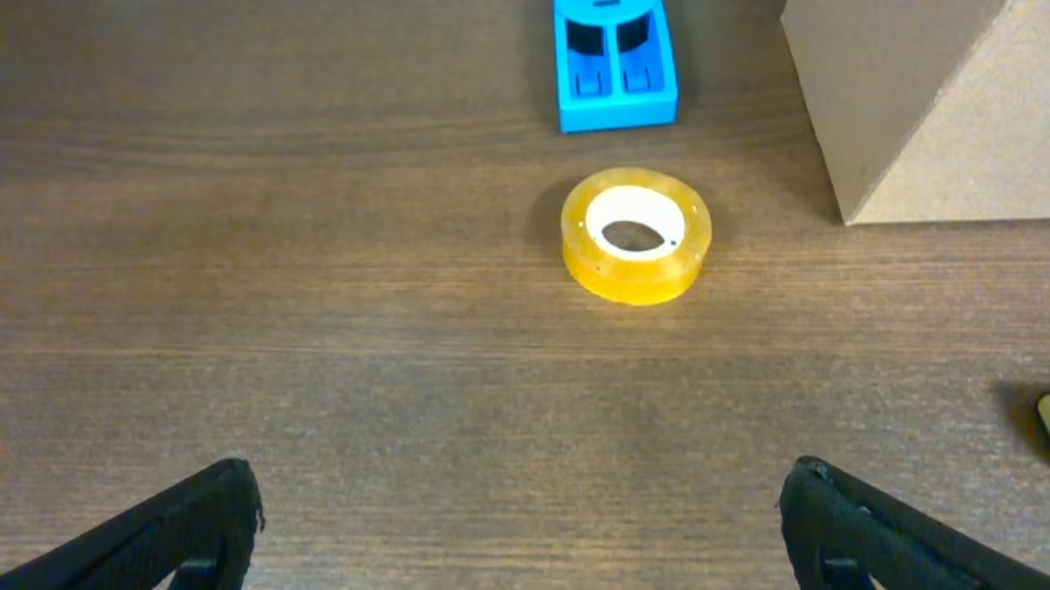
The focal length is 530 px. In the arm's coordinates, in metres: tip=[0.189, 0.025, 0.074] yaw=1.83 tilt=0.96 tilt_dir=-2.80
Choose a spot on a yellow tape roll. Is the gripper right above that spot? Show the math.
Yellow tape roll: at (635, 195)
Spot straight below the gripper: (553, 530)
Offset right in the picture ~ 0.035 m
Offset up in the picture ~ 0.122 m
Picture right, in the arm's axes = (cos(yaw), sin(yaw)) = (cos(1.83), sin(1.83)) = (-0.256, 0.967)
Picture up, in the arm's axes = (-sin(yaw), cos(yaw)) = (-0.967, -0.256)
Move = offset right * picture right + offset up * picture up = 0.035 * (-0.256, 0.967) + 0.122 * (-0.967, -0.256) = (-0.127, 0.003) m
Target = tip + move = (0.189, 0.025) + (-0.127, 0.003) = (0.062, 0.028) m
Distance to move = sqrt((-0.127)**2 + 0.003**2) = 0.127 m
Lined up (within 0.02 m)? 0.127 >= 0.02, so no
